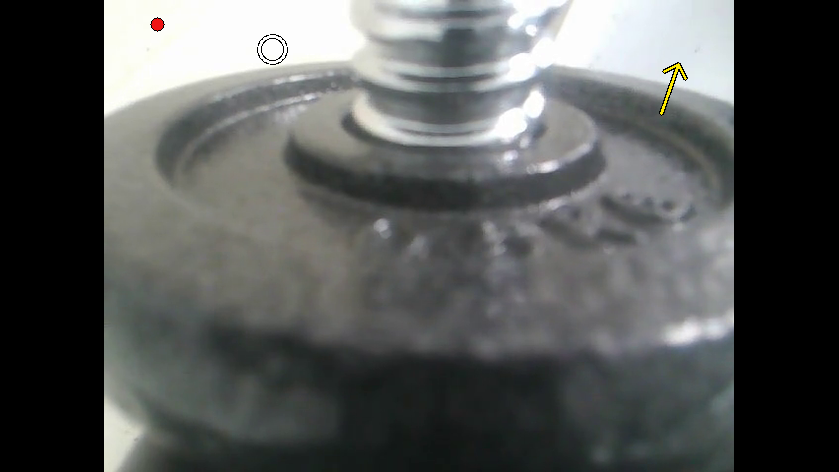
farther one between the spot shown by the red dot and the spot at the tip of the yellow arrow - the spot at the tip of the yellow arrow
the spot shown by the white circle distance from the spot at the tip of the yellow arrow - 16.1 centimeters
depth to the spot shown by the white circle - 17.4 centimeters
